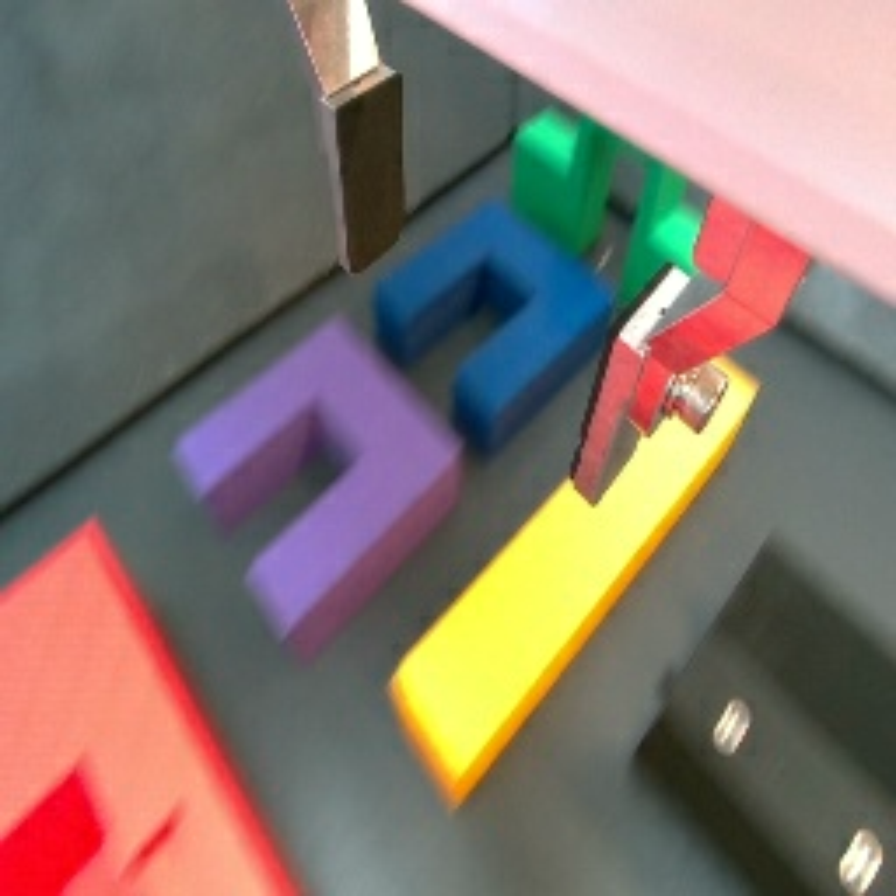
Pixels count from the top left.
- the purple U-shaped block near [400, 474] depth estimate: 254 mm
